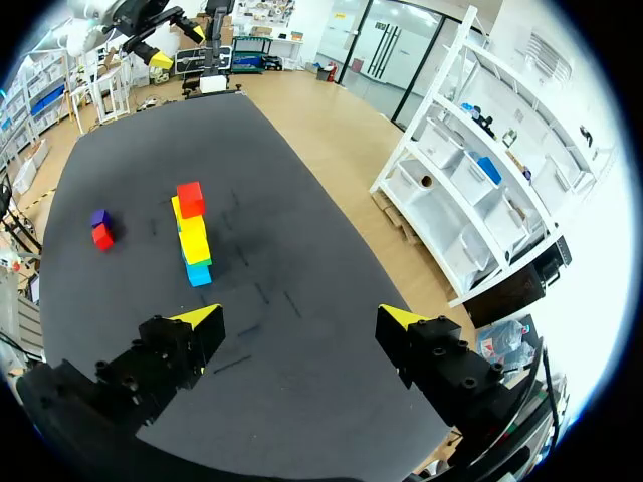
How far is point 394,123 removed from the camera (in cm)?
275.9

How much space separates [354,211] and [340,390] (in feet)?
4.35

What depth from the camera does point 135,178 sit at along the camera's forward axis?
338mm

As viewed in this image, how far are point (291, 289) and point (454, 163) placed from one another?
4.421 ft

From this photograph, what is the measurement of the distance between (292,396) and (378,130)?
9.360 ft

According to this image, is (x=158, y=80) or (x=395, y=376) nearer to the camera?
(x=395, y=376)

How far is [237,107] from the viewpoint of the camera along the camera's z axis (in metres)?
0.58

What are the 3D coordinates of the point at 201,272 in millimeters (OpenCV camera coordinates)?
(-143, 52, 257)

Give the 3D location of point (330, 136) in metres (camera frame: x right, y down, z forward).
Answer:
(0.222, -0.985, 1.973)

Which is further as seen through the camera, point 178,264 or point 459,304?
point 459,304

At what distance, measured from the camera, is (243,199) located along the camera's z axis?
0.38 m

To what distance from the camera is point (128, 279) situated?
0.778 feet

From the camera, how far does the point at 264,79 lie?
254.5cm

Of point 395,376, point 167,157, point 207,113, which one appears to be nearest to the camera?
point 395,376

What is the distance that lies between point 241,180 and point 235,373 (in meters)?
0.35

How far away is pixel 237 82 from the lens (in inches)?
90.18

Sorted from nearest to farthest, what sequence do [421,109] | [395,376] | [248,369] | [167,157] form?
1. [248,369]
2. [395,376]
3. [167,157]
4. [421,109]

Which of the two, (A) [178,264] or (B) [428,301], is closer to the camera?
(A) [178,264]

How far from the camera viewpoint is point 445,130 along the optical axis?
0.99 meters

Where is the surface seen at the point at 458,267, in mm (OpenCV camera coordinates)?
(1026, 230, 1171)

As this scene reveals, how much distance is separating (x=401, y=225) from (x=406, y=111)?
85.44 inches

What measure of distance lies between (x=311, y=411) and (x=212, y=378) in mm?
140

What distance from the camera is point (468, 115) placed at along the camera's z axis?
2.813ft
